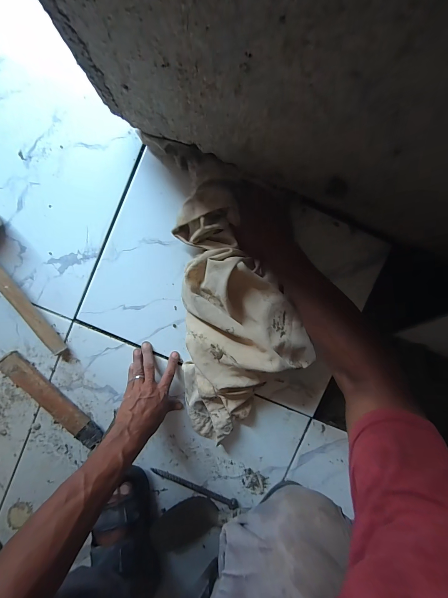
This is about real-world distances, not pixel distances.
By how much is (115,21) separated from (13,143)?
34.4 cm

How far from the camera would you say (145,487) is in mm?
484

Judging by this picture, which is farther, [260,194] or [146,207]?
[146,207]

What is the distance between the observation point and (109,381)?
50.0cm

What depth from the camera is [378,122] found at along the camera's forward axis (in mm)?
257

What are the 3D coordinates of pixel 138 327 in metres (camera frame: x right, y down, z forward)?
(-0.161, 0.057, 0.499)

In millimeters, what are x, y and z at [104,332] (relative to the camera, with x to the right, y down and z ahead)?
(-226, 66, 499)

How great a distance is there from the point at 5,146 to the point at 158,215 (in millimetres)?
293

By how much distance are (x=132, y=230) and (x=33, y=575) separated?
45.9 cm

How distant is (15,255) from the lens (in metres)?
0.494

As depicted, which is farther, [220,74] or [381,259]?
[381,259]

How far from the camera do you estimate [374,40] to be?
195 mm

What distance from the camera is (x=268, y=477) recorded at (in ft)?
1.668

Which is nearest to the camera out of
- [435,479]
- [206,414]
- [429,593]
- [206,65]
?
[429,593]

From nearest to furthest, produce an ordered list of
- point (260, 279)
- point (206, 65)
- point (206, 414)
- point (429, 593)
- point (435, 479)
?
point (429, 593)
point (435, 479)
point (206, 65)
point (260, 279)
point (206, 414)

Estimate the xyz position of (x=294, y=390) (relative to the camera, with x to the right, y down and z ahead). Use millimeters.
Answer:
(142, 185, 508)

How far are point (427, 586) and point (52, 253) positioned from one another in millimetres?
608

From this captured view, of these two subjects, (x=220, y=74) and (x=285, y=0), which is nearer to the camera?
(x=285, y=0)

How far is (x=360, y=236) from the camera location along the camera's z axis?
19.55 inches

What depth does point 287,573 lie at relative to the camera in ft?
0.635

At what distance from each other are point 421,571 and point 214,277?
362 mm

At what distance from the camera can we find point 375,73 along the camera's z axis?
215 mm

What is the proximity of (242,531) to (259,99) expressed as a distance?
1.430ft
